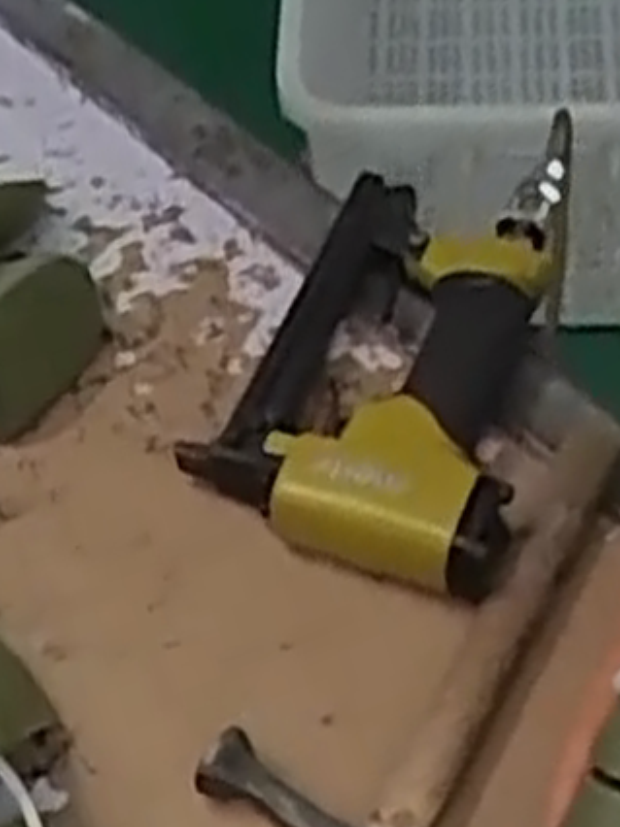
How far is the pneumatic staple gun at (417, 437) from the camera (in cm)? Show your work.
Edges: (553, 147), (469, 602)
Real size ≈ 20.8 cm
Size in the image = sqrt((553 - 469)^2 + (602 - 147)^2) = 463 px
Focal length ≈ 1560 px
Distance from the camera = focal length * real size / size in the image = 1560 * 20.8 / 463 = 70.1 cm
